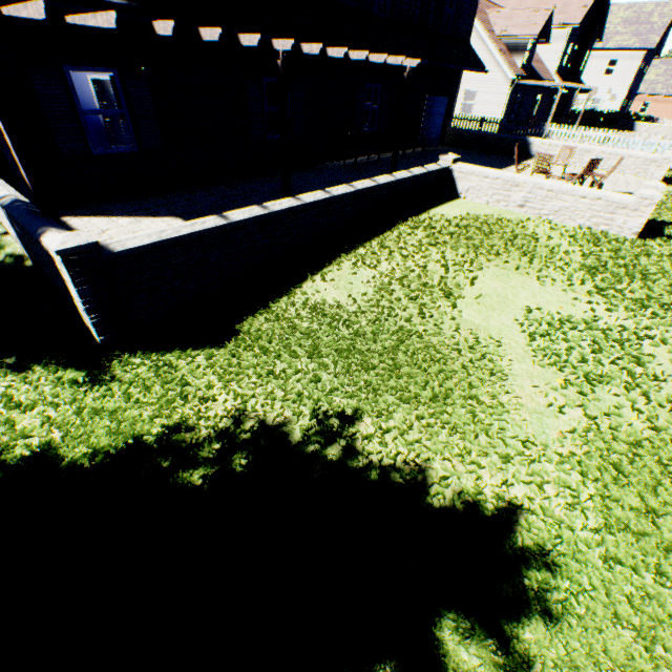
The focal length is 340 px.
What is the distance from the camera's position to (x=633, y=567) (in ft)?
9.20

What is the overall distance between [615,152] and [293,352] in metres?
18.3

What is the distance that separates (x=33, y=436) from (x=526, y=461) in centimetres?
560

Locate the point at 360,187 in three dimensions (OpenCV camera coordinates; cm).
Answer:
(54, -327, 739)

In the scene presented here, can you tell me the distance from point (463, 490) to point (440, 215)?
7383 mm

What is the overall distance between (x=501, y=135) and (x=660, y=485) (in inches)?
749

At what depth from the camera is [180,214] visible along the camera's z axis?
7648 millimetres

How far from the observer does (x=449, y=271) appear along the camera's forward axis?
6.55 meters

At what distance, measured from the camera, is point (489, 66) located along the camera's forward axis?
22.8 meters

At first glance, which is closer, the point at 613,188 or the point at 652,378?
the point at 652,378

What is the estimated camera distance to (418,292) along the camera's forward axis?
6.00m

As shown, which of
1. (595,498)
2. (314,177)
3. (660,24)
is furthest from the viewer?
(660,24)

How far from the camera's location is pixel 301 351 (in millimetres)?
4738

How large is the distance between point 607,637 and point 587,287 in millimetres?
5499

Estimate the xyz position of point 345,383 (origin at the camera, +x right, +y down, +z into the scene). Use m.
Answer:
(0.13, 0.63, 4.40)

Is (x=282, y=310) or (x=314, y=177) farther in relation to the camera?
(x=314, y=177)

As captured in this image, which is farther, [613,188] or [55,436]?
[613,188]

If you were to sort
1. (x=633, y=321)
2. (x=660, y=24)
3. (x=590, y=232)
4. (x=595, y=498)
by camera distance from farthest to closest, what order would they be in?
1. (x=660, y=24)
2. (x=590, y=232)
3. (x=633, y=321)
4. (x=595, y=498)

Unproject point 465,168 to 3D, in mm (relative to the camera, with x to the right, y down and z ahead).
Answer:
(3805, -4914, 9859)

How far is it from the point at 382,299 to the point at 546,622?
14.4 feet

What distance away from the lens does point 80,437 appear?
393cm

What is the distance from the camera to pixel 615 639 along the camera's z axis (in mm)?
2500

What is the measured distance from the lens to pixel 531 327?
17.3 ft
